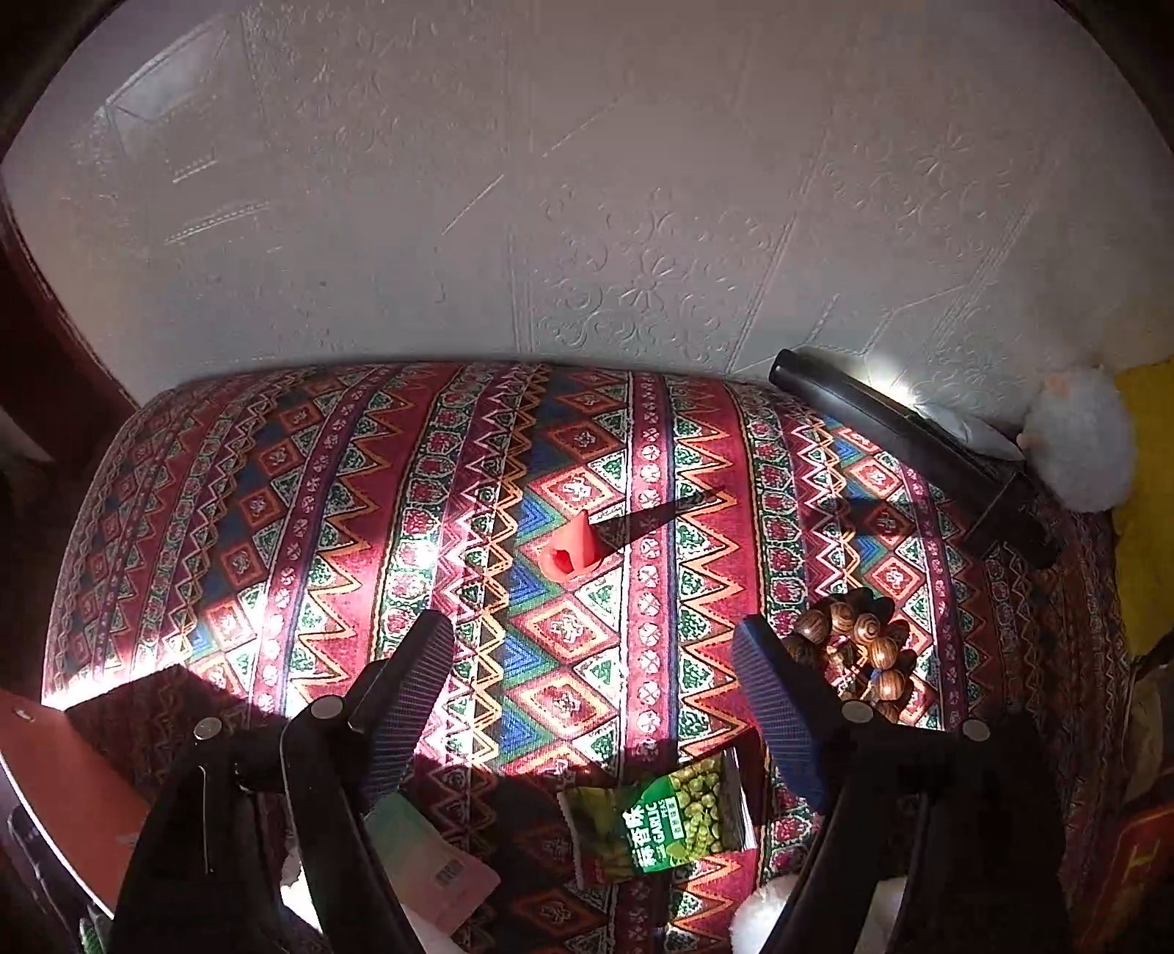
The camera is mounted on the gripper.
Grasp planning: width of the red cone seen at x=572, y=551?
3.4 cm.

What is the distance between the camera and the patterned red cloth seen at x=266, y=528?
23.5 cm.

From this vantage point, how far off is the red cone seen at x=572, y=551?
23.0 cm.

